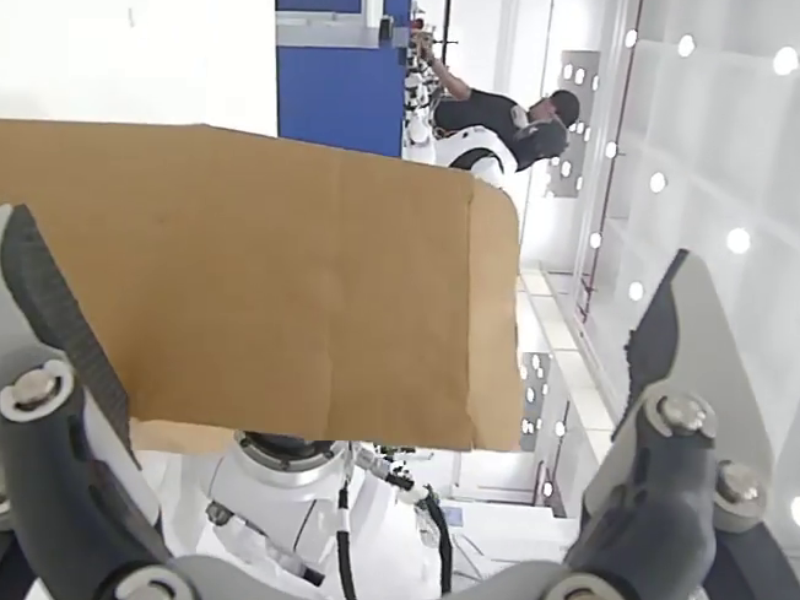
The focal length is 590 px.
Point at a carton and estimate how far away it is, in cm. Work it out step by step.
Pixel: (211, 266)
Endpoints: (177, 422), (199, 125)
Apparent size = √((199 - 177)² + (422 - 125)²) = 298 px
Physical size ≈ 7.8 cm
Depth = focal length × physical size / apparent size = 590 × 7.8 / 298 = 15.4 cm
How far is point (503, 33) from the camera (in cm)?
672.2
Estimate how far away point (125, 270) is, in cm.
14.6
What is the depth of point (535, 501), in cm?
653.1
